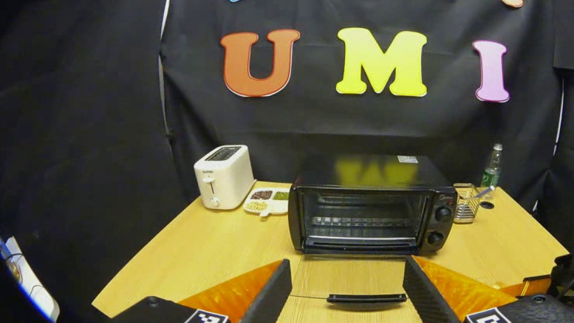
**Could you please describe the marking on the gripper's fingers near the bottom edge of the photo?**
Black-and-white square marker patterns

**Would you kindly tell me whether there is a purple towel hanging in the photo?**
No, there is no purple towel in the photo.

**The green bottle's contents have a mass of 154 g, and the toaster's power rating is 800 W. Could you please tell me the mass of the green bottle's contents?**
The green bottle's contents have a mass of 154 g.

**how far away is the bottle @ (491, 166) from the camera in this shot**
55.7 cm.

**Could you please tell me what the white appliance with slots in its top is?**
A toaster

